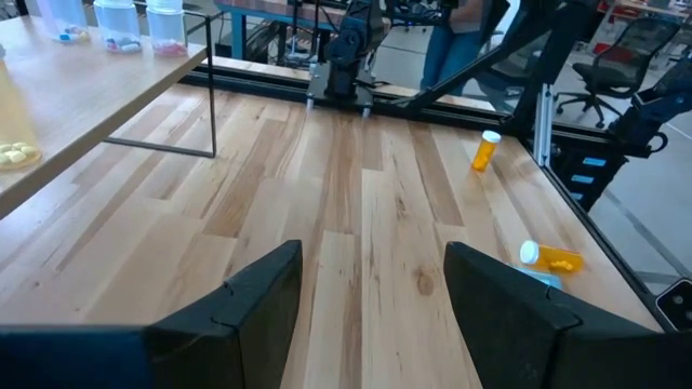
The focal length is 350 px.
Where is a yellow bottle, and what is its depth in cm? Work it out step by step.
Location: (544, 257)
Edges: (520, 250), (580, 267)
Size in the image = sqrt((580 - 520)^2 + (267 - 250)^2) = 62 px
Actual size: about 6.8 cm
Distance = focal length * actual size / size in the image = 350 * 6.8 / 62 = 38.4 cm
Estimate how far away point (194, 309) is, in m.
0.06
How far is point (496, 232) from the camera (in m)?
0.44
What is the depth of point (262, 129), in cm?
55.8
